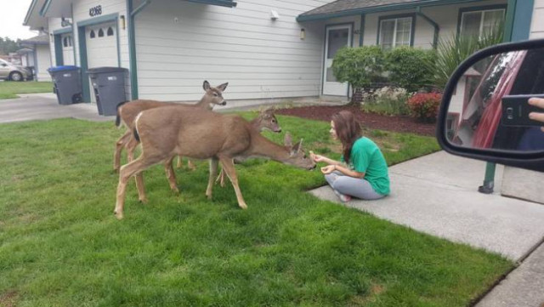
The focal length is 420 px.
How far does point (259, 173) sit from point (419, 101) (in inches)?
247

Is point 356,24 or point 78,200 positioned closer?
point 78,200

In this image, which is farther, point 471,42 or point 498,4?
point 498,4

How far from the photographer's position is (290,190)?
571 centimetres

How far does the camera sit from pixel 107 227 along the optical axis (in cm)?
441

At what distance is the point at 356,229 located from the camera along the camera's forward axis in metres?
4.39

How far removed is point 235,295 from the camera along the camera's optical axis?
321 cm

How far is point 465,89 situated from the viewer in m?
2.05

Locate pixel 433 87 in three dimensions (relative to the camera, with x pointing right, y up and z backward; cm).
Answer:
(494, 202, -1286)

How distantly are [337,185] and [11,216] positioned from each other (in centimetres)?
386

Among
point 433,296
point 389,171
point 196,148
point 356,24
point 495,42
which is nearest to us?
point 433,296

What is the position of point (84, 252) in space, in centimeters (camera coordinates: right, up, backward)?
(-171, -90, -385)

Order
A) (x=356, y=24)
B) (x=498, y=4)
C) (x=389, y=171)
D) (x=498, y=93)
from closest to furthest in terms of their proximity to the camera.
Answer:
(x=498, y=93), (x=389, y=171), (x=498, y=4), (x=356, y=24)

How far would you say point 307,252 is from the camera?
3943mm

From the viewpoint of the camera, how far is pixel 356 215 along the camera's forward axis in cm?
484

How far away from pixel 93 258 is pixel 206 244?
3.32ft

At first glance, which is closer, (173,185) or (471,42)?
(173,185)

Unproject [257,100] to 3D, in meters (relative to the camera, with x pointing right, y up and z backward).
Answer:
(-0.57, 2.12, -16.97)

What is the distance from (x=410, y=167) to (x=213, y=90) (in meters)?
4.09

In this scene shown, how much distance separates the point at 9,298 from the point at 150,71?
11.1 m

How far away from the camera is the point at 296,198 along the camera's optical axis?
538 centimetres

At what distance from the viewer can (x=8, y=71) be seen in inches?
1396

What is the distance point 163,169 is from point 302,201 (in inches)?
103
